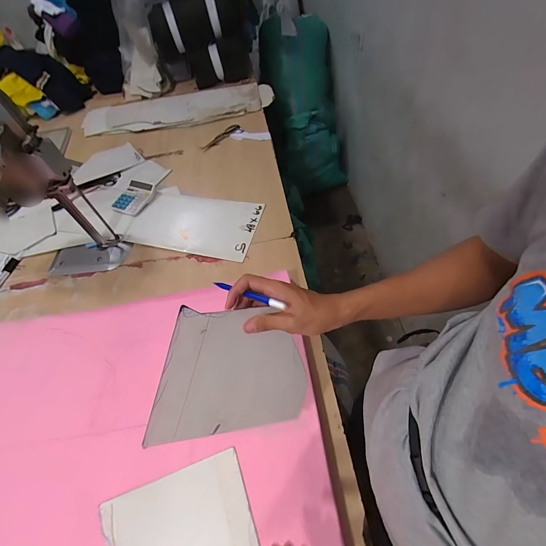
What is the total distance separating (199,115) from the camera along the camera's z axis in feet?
4.48

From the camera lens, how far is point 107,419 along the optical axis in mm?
639

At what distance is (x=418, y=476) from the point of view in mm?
335

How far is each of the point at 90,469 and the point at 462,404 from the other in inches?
26.50

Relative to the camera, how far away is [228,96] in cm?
134.2

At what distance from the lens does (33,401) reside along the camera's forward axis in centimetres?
66.3

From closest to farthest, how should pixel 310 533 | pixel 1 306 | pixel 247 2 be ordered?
pixel 310 533 → pixel 1 306 → pixel 247 2

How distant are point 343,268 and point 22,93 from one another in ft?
5.83

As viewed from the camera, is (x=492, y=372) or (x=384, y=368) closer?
(x=492, y=372)

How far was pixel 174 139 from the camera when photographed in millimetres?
1262

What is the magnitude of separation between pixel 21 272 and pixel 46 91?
998 mm

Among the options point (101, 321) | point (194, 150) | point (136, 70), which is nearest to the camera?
point (101, 321)

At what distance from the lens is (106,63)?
1.47 metres

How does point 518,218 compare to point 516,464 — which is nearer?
point 516,464

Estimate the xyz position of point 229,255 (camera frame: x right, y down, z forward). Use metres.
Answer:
(-0.134, -0.053, 0.911)

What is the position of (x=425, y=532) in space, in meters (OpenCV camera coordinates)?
(0.167, 0.285, 0.326)

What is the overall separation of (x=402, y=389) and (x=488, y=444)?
0.480ft

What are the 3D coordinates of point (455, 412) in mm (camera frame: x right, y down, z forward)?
(187, 143, 305)

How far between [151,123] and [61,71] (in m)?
0.54

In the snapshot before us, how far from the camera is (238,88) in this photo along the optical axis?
56.93 inches

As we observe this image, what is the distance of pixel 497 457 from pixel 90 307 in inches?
36.47

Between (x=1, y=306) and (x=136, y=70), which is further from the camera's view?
(x=136, y=70)

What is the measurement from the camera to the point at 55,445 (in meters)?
0.61
